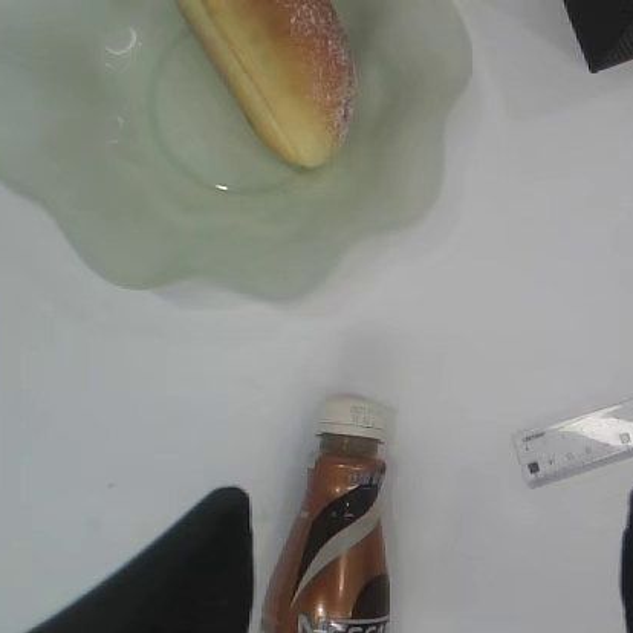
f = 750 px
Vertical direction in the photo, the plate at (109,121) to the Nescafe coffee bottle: down.
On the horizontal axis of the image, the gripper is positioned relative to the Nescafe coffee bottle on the right.
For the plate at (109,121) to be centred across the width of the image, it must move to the right.
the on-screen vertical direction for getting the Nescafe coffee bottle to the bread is up
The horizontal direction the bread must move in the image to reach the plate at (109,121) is left.
